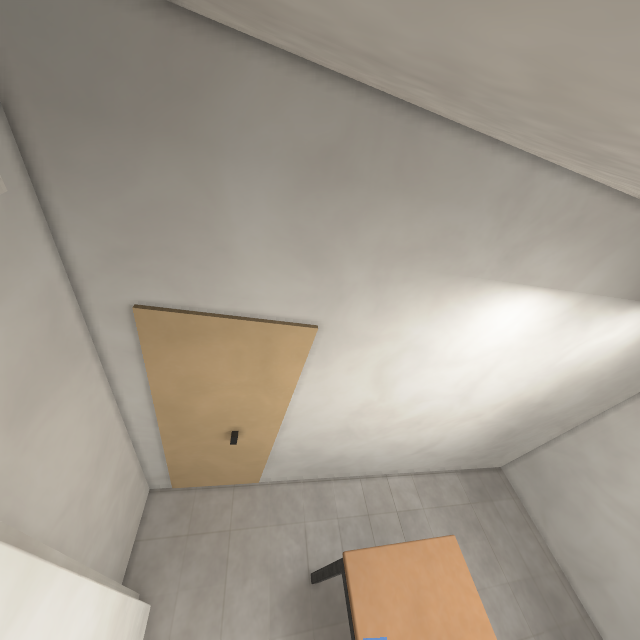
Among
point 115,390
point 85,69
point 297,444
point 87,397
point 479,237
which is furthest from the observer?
point 297,444

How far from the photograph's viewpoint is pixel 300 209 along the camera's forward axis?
0.78 metres

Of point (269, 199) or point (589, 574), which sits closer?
point (269, 199)

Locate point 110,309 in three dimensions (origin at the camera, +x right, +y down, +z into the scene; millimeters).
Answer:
(-741, -37, 924)

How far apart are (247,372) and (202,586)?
5.666ft

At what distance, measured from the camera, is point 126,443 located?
1.48m

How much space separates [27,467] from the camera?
2.463ft

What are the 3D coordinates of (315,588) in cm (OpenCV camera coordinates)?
(-3.3, 198.8, 193.3)

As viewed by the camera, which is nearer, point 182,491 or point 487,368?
point 487,368

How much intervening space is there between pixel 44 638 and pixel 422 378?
1.58 metres

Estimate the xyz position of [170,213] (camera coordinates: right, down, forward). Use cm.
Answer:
(-42.4, -30.2, 74.1)

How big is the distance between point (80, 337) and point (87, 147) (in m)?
0.64

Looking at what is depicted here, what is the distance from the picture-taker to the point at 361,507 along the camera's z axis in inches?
95.17

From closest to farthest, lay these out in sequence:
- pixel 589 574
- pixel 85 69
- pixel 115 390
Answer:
pixel 85 69, pixel 115 390, pixel 589 574

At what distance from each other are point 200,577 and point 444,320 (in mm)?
2351

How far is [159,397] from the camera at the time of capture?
1272 millimetres

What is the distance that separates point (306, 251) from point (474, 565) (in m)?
3.16

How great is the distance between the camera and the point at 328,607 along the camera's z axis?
6.167 feet

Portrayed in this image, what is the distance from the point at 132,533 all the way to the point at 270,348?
182.7cm

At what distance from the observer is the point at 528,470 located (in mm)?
2877

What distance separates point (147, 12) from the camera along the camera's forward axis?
1.632ft

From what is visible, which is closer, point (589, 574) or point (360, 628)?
point (360, 628)

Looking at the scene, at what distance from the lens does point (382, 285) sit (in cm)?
102.3
